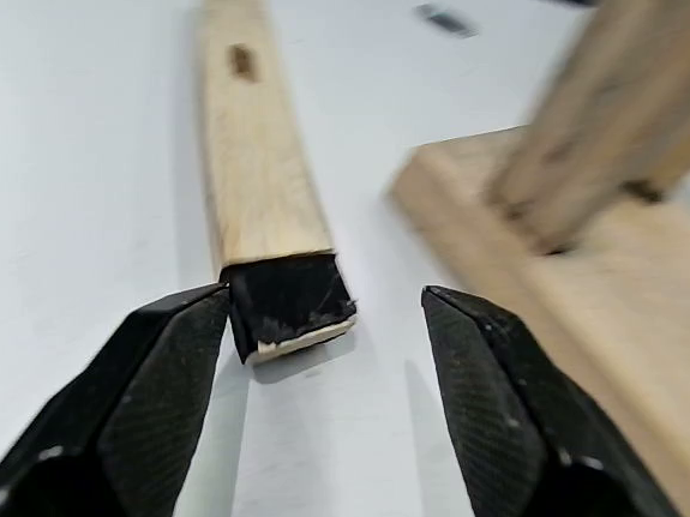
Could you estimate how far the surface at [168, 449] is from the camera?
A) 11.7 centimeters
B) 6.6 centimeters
B
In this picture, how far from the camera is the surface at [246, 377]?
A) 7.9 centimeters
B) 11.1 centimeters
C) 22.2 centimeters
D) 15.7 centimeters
B
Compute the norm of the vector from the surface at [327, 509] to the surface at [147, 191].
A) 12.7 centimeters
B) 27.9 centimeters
A
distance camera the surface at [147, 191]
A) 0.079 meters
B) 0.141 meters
B
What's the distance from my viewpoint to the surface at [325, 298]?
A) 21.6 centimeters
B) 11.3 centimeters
B
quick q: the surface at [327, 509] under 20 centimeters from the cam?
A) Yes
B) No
A
